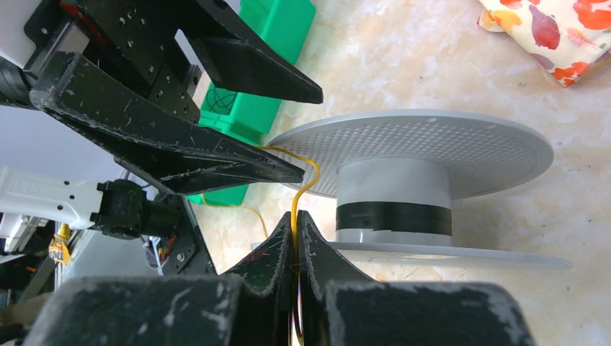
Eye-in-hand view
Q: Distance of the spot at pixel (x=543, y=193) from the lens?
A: ~0.259 metres
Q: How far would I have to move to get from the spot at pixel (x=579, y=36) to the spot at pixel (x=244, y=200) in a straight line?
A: ~0.425 metres
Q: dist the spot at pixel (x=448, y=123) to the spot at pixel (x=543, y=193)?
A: ~0.170 metres
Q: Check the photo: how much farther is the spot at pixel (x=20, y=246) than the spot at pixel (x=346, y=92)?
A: ~0.771 metres
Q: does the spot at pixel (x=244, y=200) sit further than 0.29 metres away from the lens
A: yes
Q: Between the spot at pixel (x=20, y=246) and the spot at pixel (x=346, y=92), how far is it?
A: ~1.446 metres
